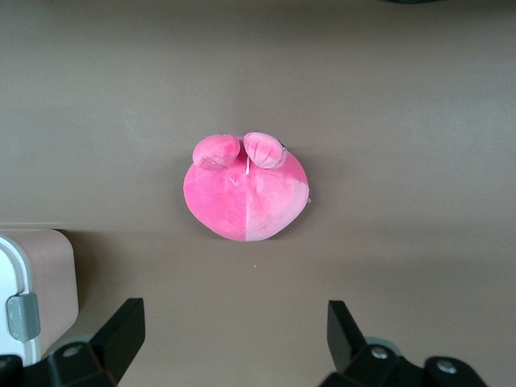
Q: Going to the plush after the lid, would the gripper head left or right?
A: right
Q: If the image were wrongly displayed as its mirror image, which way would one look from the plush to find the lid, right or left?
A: right
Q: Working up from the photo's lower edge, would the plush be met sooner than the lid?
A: no
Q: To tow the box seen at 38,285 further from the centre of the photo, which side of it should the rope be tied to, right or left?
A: left
